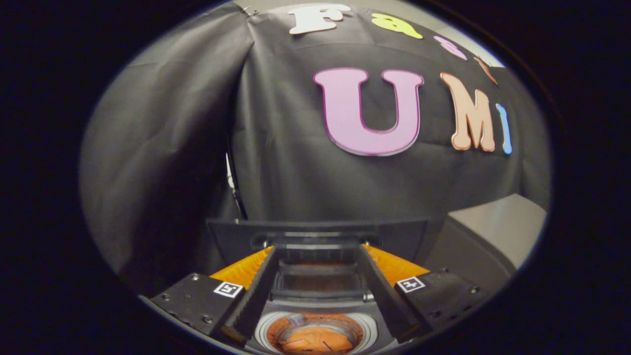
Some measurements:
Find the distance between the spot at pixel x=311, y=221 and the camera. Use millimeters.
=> That's 493 millimetres.
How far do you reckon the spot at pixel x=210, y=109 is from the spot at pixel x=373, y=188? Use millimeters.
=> Roughly 470 millimetres.
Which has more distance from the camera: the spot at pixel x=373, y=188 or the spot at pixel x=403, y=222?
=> It's the spot at pixel x=373, y=188.
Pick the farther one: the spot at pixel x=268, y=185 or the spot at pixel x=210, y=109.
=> The spot at pixel x=268, y=185 is farther.
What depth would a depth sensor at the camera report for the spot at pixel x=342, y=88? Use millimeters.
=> Close to 362 millimetres.
